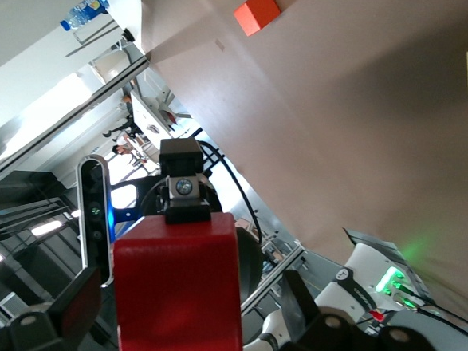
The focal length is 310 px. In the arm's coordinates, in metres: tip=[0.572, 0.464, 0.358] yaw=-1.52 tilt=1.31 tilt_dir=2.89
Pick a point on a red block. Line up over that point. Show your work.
Red block: pixel (177, 283)
Going straight down, the gripper lands: right of the picture
Gap right in the picture ≈ -0.003 m
Gap up in the picture ≈ 0.024 m
Picture right, in the arm's axes = (cos(yaw), sin(yaw)) = (cos(-1.52), sin(-1.52)) = (0.051, -0.999)
Picture up, in the arm's axes = (-sin(yaw), cos(yaw)) = (0.999, 0.051)
Move = gap right * picture right + gap up * picture up = -0.003 * (0.051, -0.999) + 0.024 * (0.999, 0.051) = (0.024, 0.004) m
Target = tip + move = (0.572, 0.464) + (0.024, 0.004) = (0.596, 0.468) m
Distance to move = sqrt(0.024^2 + 0.004^2) = 0.024 m
Lined up before moving (within 0.02 m)? 0.024 >= 0.02, so no
